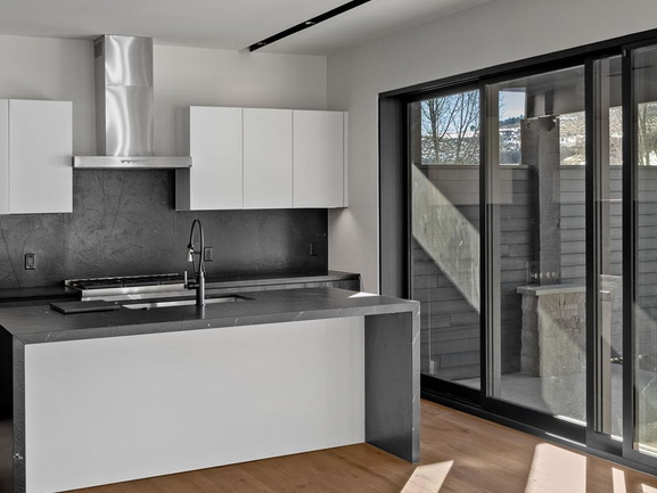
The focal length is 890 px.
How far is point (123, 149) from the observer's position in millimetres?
6312

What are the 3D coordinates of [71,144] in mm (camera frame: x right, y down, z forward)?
(-1773, -710, 6156)

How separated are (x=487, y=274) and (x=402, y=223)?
1.08 m

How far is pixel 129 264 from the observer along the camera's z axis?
6693 mm

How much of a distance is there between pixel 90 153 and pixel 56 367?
2.70 meters

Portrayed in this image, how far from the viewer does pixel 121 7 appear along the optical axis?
537 cm

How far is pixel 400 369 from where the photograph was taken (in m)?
4.72

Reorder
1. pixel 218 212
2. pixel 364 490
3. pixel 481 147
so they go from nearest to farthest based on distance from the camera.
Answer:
1. pixel 364 490
2. pixel 481 147
3. pixel 218 212

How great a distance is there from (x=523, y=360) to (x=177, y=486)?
2226mm

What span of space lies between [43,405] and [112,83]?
282cm

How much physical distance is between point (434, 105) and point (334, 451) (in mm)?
2565

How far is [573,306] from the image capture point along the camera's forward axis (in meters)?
4.98

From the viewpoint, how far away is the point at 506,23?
5.18 m

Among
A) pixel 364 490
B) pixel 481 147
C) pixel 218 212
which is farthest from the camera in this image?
pixel 218 212

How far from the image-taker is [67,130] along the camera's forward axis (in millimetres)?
6159

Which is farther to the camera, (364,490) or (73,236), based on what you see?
(73,236)

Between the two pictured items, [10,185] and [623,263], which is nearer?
[623,263]

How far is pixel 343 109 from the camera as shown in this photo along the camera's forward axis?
709cm

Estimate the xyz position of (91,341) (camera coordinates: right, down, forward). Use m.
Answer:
(-1.12, 0.45, 4.29)

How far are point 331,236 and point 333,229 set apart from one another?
60mm

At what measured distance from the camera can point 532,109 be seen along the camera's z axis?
17.1 ft

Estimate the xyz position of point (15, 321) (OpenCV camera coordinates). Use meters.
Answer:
(-1.41, 0.34, 4.09)
